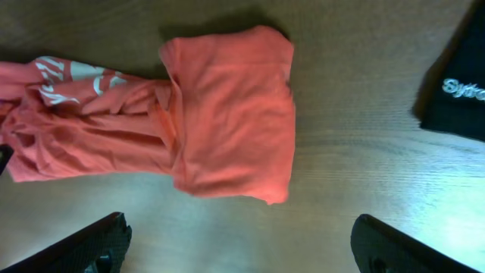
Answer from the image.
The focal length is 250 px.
<question>In a straight line, how far is the white logo located at (468, 91) from the fingertips? [m]</question>
<answer>Around 0.196 meters</answer>
